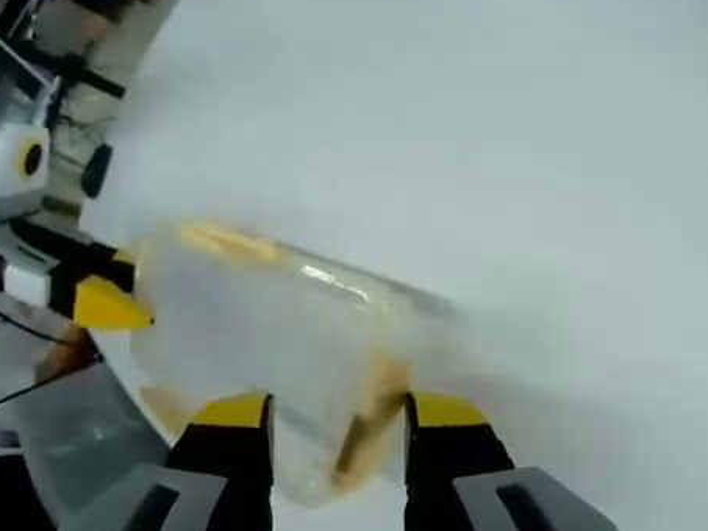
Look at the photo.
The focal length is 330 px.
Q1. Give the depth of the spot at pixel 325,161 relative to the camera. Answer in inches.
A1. 8.9 in

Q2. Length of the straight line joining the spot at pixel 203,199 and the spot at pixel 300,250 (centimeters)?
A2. 12.7 cm

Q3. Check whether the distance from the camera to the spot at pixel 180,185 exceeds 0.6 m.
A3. No

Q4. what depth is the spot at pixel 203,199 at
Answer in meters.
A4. 0.281 m

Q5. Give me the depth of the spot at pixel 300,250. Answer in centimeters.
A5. 22.5 cm

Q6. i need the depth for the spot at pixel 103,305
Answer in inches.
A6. 5.7 in

